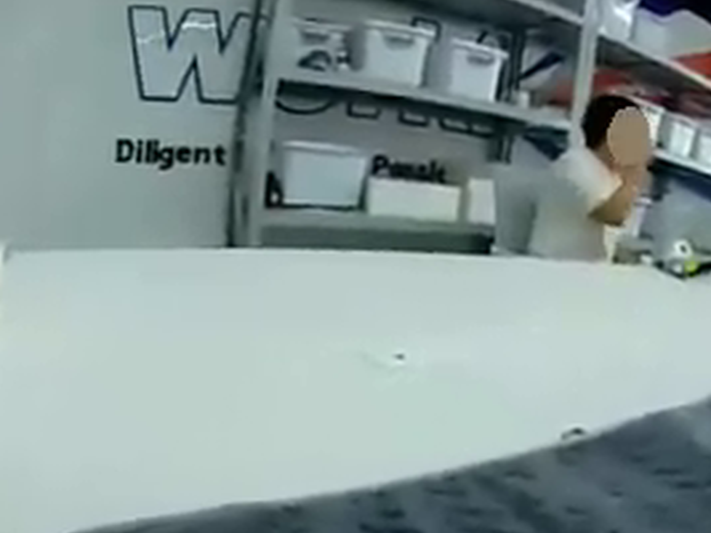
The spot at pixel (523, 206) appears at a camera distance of 2.20 meters.
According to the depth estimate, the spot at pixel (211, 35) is 2.53 meters from the camera.
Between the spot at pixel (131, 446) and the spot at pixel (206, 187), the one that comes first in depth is the spot at pixel (131, 446).
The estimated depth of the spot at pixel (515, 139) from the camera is 3.26 meters.
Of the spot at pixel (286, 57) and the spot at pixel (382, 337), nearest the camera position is the spot at pixel (382, 337).
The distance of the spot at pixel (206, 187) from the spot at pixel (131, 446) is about 2.45 meters.
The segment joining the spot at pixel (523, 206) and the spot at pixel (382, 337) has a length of 1.76 meters.
